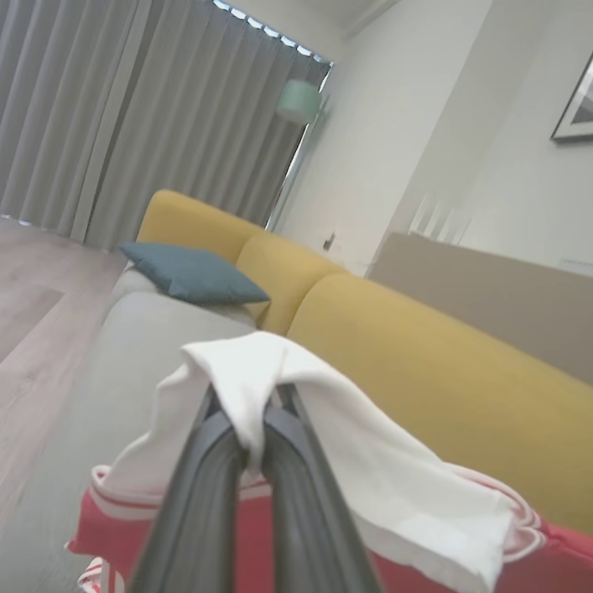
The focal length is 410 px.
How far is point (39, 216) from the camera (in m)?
3.178
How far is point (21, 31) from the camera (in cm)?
283.8
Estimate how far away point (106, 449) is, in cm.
56.1
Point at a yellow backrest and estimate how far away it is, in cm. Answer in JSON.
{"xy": [510, 403], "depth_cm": 63.2}
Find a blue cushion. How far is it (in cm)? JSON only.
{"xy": [194, 272], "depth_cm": 153.2}
